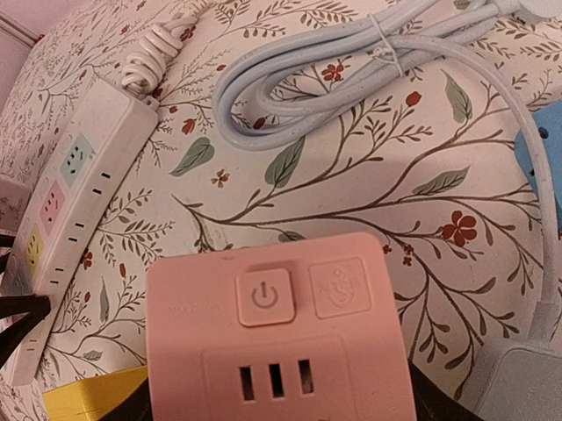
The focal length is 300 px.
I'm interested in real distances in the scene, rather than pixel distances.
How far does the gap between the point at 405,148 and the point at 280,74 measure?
0.241 feet

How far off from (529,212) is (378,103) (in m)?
0.092

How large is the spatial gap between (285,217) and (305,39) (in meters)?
0.088

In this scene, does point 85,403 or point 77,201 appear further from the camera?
point 77,201

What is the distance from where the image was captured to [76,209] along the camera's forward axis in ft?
0.563

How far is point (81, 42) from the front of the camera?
1.043 feet

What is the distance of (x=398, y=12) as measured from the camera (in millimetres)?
111

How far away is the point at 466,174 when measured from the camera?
118mm

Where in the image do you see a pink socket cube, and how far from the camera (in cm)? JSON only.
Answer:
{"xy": [277, 342], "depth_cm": 5.6}

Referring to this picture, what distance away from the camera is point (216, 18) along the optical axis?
0.206 metres

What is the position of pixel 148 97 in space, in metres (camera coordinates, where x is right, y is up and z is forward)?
(-0.098, 0.082, 0.195)

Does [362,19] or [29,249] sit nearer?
[362,19]

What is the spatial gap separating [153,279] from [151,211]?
129mm

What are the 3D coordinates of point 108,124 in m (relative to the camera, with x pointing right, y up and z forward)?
(-0.115, 0.056, 0.170)

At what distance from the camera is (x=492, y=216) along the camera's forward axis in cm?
11.0

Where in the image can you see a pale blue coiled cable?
[351, 88]

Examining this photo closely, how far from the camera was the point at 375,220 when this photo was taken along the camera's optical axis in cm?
12.9

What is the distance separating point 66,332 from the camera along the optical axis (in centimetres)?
19.0

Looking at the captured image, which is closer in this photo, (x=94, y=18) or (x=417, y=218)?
(x=417, y=218)
